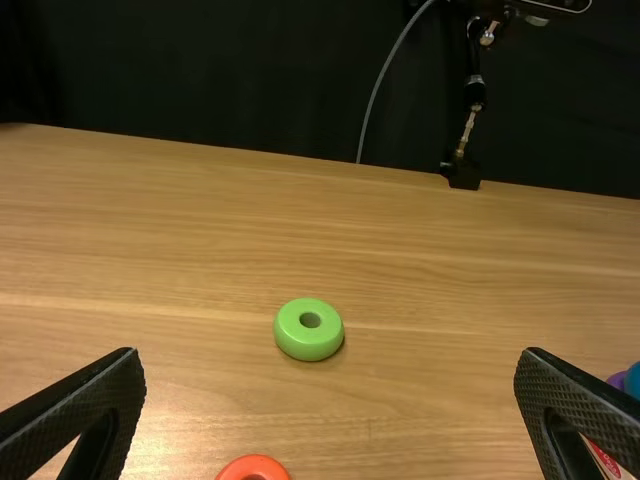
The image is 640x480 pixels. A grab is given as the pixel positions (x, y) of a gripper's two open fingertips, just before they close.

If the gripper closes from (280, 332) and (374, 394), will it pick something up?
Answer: No

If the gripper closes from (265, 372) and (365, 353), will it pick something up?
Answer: No

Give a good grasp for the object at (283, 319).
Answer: [[259, 327], [355, 344]]

